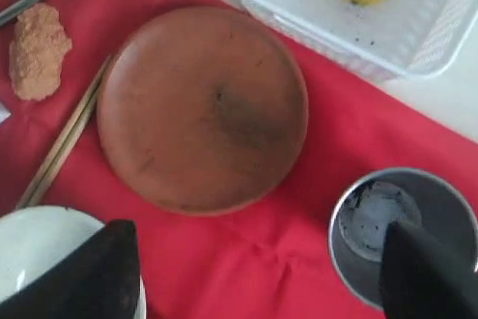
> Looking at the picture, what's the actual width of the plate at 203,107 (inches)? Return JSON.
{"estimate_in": 5.8}
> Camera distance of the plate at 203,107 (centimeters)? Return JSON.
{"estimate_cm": 34.1}
